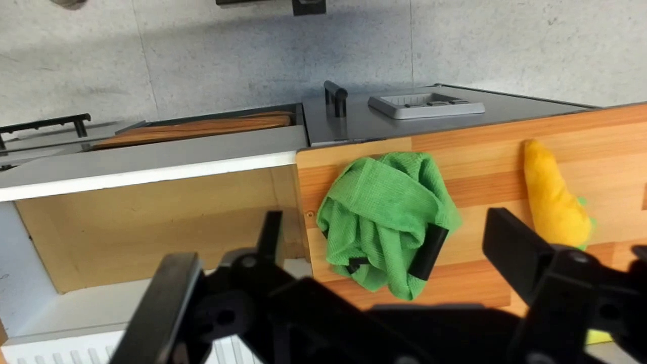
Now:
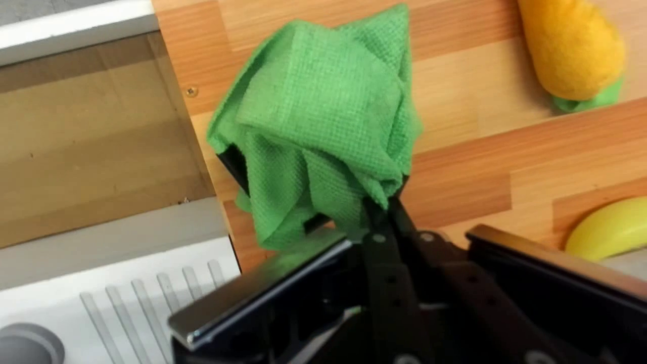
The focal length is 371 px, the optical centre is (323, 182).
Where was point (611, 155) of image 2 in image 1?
hidden
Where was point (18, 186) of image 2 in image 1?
[157, 241]
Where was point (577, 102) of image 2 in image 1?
hidden
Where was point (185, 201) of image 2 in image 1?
hidden
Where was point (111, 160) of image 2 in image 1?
[225, 229]
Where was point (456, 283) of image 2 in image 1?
on the gripper
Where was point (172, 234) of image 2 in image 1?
hidden
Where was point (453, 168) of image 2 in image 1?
[473, 274]
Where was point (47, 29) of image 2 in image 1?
[226, 167]
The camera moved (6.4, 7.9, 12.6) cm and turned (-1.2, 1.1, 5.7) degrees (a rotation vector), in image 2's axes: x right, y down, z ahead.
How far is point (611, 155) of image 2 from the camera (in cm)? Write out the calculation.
Match in image 1: hidden, so can't triangulate
Estimated depth: about 25.8 cm
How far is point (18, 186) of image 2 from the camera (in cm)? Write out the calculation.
Match in image 1: (157, 241)
Lens distortion: small
Without the rotation = (157, 241) rotated by (1.2, -1.1, -5.7) degrees = (155, 250)
Parallax in x = 155 - 18 = 137 px
Pixels from centre = 155 - 323 = -168 px
Depth = (focal length * move right - pixels from centre * move ahead) / parallax = (371 * 6.4 - (-168) * 12.6) / 137 = (2374.4 - (-2116.8)) / 137 = 4491.2 / 137 = 32.8 cm
